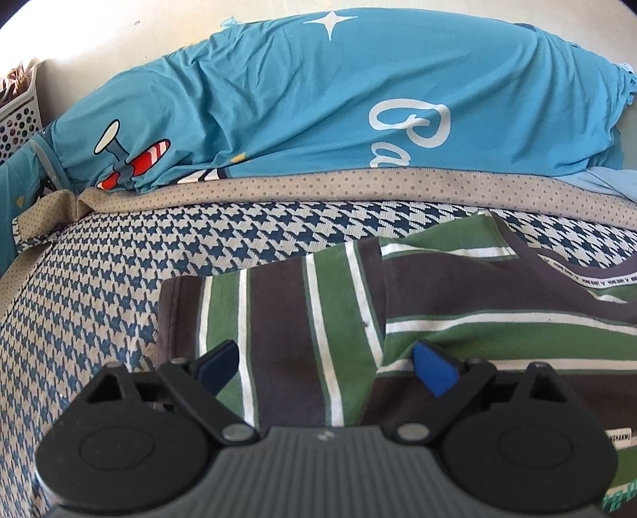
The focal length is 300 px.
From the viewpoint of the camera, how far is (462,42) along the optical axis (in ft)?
0.615

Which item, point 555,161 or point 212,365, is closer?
point 212,365

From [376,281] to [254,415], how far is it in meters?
0.112

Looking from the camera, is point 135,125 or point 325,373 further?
point 135,125

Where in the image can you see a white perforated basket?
[16,116]

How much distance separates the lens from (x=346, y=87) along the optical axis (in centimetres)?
23.6

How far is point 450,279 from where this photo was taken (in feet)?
0.568

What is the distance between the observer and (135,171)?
32.9 cm

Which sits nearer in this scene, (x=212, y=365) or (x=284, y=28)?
(x=212, y=365)

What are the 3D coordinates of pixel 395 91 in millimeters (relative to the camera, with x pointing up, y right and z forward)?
(167, 63, 229)

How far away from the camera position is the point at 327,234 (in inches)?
9.34

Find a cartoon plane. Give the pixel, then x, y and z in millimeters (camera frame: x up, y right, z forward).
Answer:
(143, 161), at (153, -245, 323)

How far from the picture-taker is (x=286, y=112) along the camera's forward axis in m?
0.263

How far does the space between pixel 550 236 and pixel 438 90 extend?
0.536 ft

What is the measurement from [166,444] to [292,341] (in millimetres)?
126

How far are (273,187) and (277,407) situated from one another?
203 millimetres

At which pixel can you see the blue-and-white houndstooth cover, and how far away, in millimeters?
(120, 259), 256 millimeters

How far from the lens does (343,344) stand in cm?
17.2

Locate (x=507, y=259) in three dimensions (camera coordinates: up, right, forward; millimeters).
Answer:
(10, 123, 175)

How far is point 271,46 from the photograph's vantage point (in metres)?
0.225
